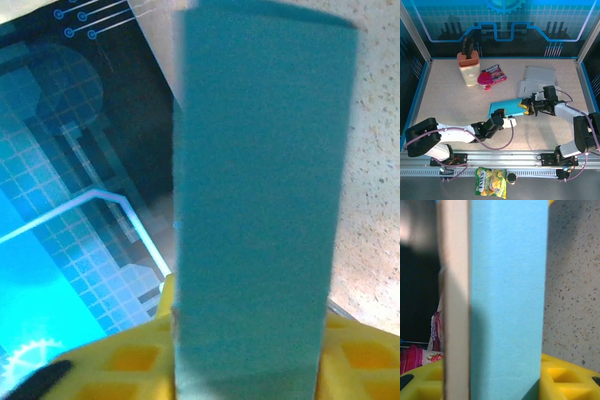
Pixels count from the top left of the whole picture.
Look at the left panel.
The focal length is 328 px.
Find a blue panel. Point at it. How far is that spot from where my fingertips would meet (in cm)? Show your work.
Where the fingertips would meet: at (247, 324), depth: about 9.3 cm
Blue panel: at (258, 208), depth: about 5.2 cm
Forward = object depth - fingertip depth = 5.2 - 9.3 = -4.1 cm
Right of the fingertips: about 0.1 cm
Down from the fingertips: about -3.4 cm
Straight-line distance = sqrt(forward^2 + right^2 + down^2) = sqrt((-4.1)^2 + 0.1^2 + (-3.4)^2) = 5.3 cm
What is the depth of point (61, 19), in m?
0.65
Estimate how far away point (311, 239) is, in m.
0.06
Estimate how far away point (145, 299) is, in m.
0.80
